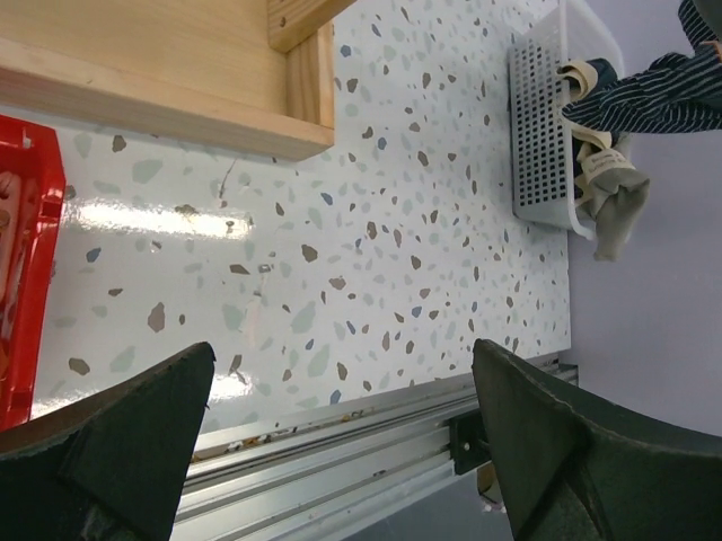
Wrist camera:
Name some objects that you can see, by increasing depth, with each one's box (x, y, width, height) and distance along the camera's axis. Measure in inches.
- red plastic basket: [0, 116, 65, 315]; 9.1 in
- wooden tray: [0, 0, 354, 160]; 14.5 in
- beige sock: [582, 149, 68, 112]; 23.2 in
- white plastic basket: [509, 0, 115, 240]; 24.7 in

